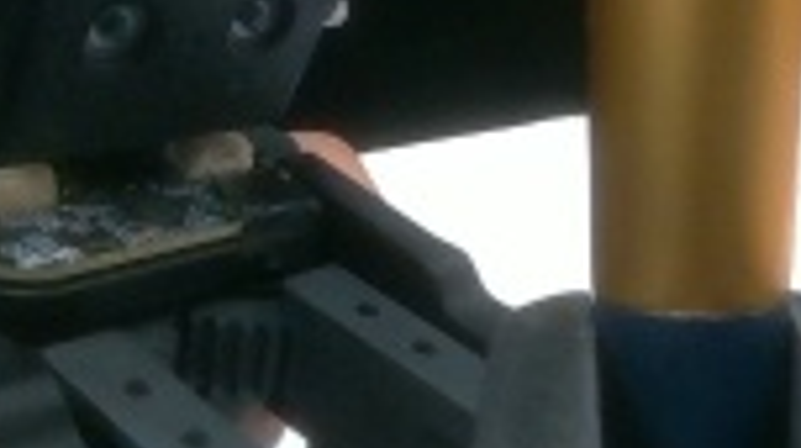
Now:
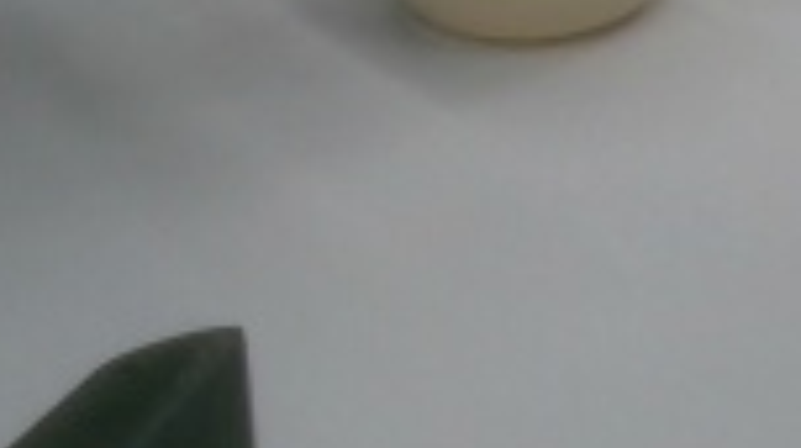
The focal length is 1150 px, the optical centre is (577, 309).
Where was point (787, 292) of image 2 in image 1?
out of view
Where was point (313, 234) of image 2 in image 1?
out of view
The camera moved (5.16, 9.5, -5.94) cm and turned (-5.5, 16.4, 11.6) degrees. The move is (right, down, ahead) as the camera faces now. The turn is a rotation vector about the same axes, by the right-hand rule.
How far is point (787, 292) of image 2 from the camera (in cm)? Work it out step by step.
Match in image 1: out of view, so can't triangulate
Depth by eye: about 29.6 cm
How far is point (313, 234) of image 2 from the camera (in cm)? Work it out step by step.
Match in image 1: out of view, so can't triangulate
Depth by eye: about 31.9 cm
